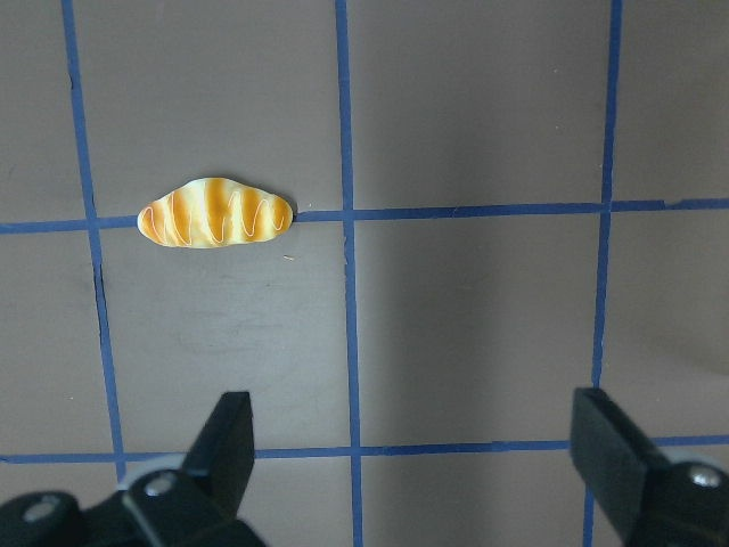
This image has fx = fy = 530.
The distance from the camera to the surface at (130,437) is 20.9 inches.
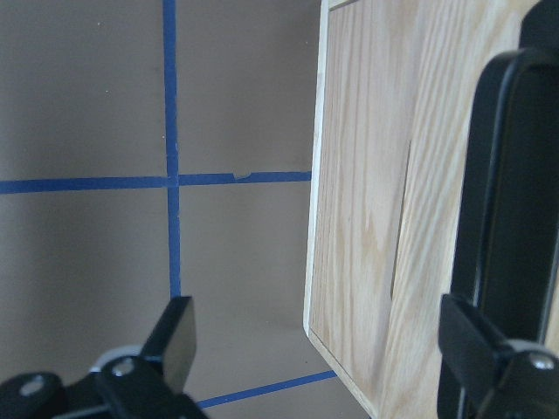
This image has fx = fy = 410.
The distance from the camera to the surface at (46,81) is 11.8 inches.
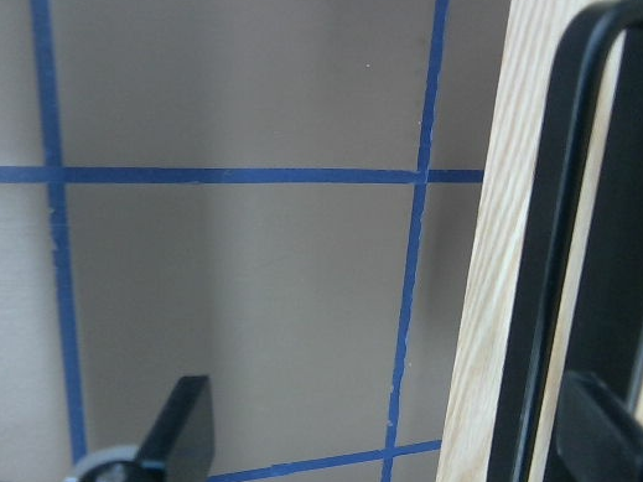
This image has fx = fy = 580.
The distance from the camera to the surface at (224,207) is 14.9 inches.
